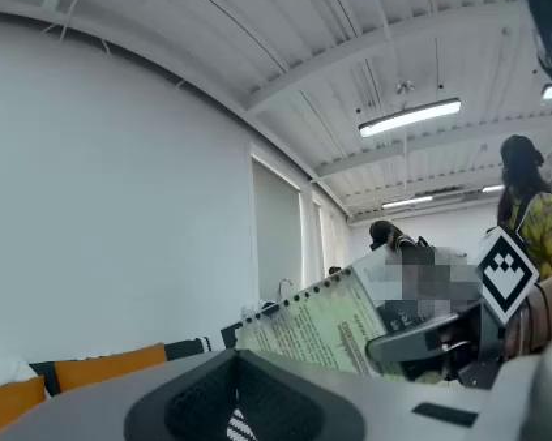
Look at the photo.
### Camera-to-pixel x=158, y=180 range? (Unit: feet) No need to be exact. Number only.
3

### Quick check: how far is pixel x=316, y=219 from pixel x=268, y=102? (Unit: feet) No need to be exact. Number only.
7

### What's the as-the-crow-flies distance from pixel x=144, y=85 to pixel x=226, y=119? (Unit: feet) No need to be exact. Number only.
3

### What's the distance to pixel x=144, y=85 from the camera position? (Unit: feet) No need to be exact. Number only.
4

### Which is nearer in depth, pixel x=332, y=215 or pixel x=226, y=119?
pixel x=226, y=119

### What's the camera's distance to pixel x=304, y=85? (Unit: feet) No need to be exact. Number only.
5

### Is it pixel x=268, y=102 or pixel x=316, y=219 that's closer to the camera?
pixel x=268, y=102

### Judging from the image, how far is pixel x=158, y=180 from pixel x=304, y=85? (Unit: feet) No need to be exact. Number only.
5

